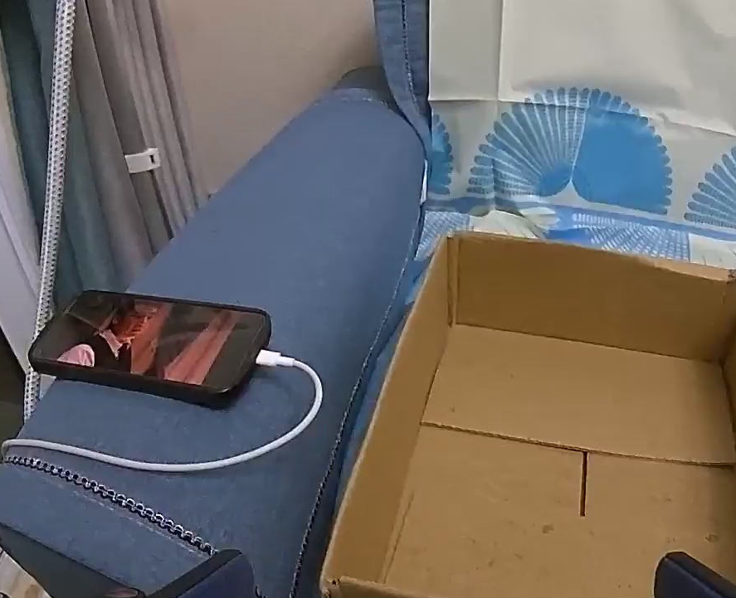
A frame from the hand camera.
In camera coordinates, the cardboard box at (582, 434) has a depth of 46 cm.
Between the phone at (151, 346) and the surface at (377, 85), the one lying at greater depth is the surface at (377, 85).
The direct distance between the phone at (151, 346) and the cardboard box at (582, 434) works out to 33 cm.
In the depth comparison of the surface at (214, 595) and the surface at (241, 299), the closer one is the surface at (214, 595).
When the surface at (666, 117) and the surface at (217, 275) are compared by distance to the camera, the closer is the surface at (217, 275).
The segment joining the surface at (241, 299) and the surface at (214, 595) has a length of 33 cm.
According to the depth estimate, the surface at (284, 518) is 35 cm from the camera.
